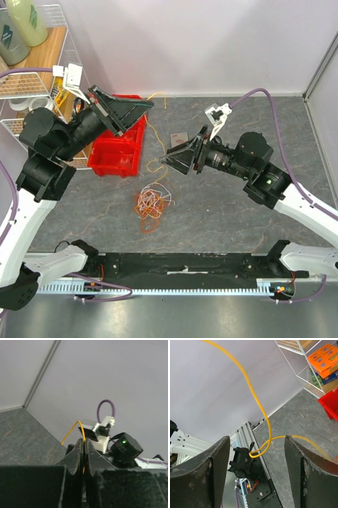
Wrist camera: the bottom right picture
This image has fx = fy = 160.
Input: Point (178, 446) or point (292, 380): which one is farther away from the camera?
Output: Point (292, 380)
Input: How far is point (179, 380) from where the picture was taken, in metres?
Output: About 0.649 m
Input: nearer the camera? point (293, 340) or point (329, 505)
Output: Point (329, 505)
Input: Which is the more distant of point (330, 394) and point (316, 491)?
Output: Point (330, 394)
